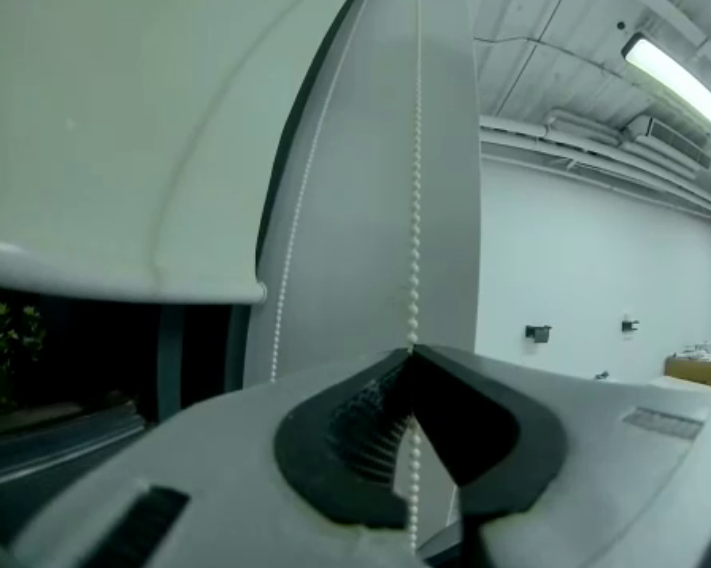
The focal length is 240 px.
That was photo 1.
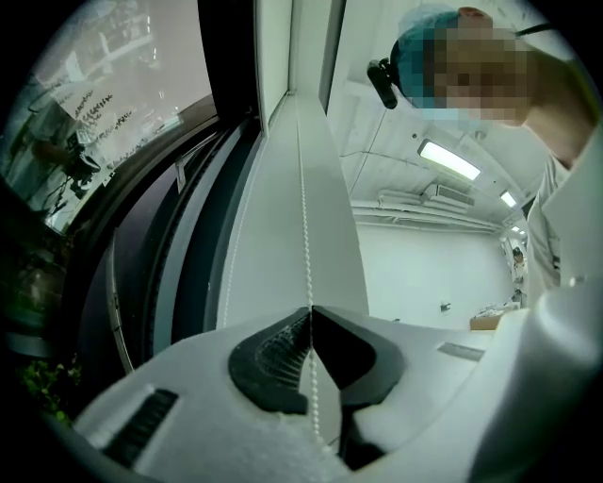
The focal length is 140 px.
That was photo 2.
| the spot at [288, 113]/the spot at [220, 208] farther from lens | The spot at [288, 113]. |
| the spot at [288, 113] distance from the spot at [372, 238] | 1863 millimetres. |
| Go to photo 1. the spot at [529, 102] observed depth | 1186 millimetres. |
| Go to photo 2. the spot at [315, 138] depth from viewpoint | 388 millimetres. |
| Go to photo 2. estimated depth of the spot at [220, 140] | 236 millimetres. |
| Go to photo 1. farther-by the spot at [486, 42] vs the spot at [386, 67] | 599 millimetres. |
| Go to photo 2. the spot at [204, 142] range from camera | 283 millimetres. |
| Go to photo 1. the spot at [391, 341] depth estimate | 228 millimetres. |
